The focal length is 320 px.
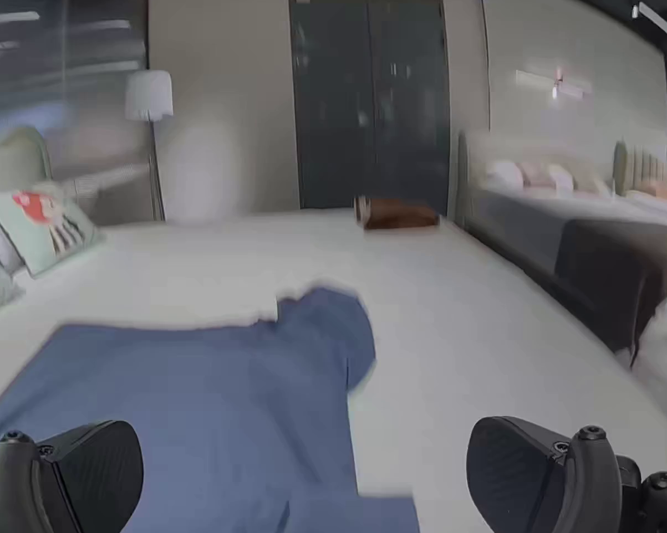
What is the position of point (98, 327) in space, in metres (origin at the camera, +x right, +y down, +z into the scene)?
(-0.462, 0.121, 0.500)

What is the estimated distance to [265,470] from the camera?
0.880 feet

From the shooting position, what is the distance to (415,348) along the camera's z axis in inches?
18.45

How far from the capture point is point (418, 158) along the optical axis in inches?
111.15

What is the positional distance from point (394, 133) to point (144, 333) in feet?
9.064

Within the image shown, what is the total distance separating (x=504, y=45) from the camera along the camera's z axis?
7.780 ft

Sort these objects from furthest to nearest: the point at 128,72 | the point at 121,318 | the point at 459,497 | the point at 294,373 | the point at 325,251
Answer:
the point at 128,72, the point at 325,251, the point at 121,318, the point at 294,373, the point at 459,497

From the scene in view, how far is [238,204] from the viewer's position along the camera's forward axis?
2.844 m

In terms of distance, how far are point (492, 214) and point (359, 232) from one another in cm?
181.7

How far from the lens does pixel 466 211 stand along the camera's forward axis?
282.6 centimetres

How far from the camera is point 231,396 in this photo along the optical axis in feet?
1.205

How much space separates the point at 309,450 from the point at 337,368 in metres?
0.138

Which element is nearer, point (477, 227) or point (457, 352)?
point (457, 352)

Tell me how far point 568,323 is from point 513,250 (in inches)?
69.94

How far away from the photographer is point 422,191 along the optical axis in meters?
2.951

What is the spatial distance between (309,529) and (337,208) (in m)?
2.863

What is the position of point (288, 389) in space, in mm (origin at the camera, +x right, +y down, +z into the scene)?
(-57, 158, 382)

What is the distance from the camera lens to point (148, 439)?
287 mm

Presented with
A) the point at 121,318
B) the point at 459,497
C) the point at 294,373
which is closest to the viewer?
the point at 459,497

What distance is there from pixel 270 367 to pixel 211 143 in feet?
8.963

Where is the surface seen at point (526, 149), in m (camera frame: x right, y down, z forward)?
(1.893, -1.129, 2.591)

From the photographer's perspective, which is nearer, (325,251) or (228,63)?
(325,251)

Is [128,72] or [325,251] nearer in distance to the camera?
[325,251]
